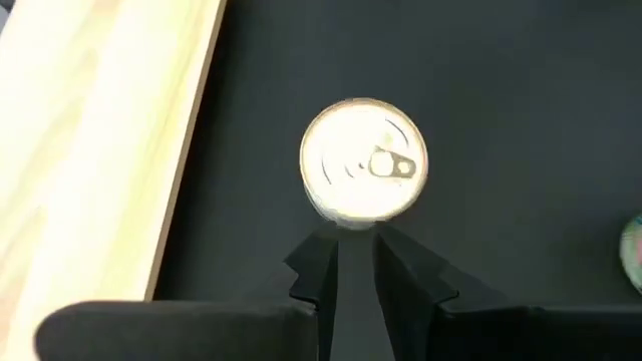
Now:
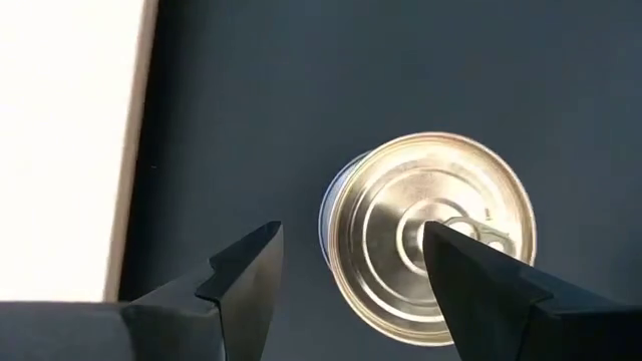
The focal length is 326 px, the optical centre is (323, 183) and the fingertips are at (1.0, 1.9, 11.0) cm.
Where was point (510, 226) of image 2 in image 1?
[413, 150]
